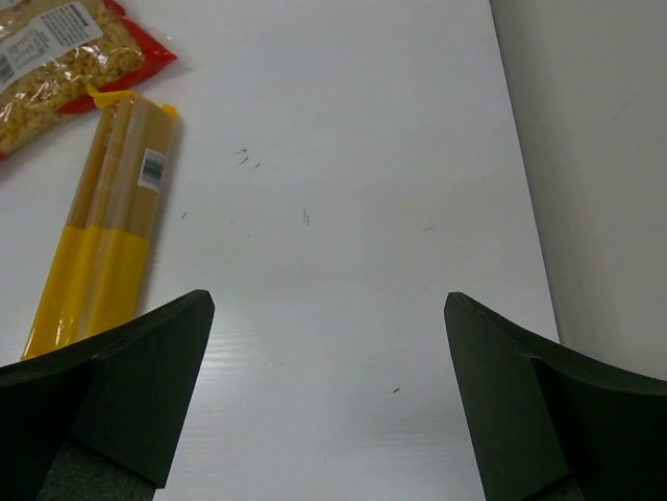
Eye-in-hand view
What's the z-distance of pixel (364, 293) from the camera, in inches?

Looks like 15.0in.

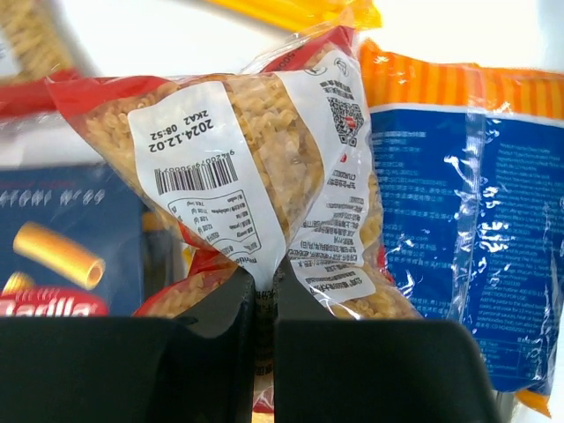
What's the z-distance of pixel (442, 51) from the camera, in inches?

Looks like 11.6in.

